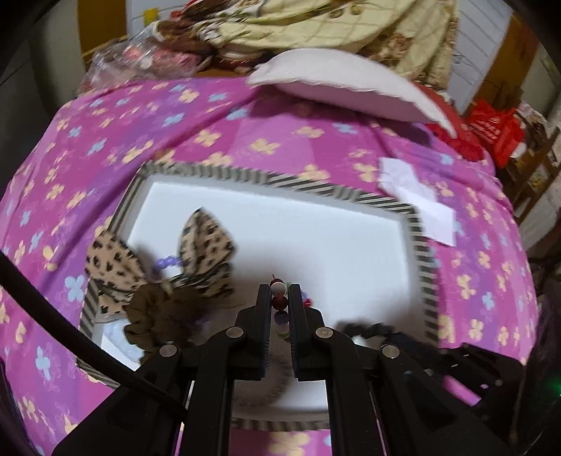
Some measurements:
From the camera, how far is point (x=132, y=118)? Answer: About 30 cm
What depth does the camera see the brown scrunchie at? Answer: About 12 cm
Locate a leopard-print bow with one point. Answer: (x=207, y=246)
